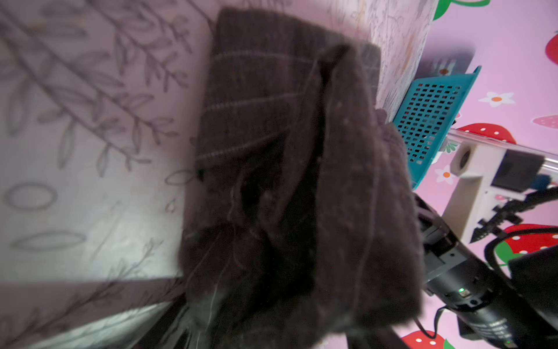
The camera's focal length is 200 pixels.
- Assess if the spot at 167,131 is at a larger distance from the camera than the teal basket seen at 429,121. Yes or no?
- No
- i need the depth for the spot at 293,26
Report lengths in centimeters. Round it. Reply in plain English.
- The camera sees the spot at 293,26 at a depth of 6 centimeters.
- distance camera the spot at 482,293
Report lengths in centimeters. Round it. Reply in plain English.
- From the viewpoint of this photo, the spot at 482,293 is 17 centimeters away.
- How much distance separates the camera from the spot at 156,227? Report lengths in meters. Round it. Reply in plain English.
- The spot at 156,227 is at a depth of 0.06 meters.
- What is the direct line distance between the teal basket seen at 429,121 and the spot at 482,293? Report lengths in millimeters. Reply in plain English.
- distance from the teal basket seen at 429,121 to the spot at 482,293 is roughly 354 millimeters
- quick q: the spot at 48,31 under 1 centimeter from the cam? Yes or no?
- No
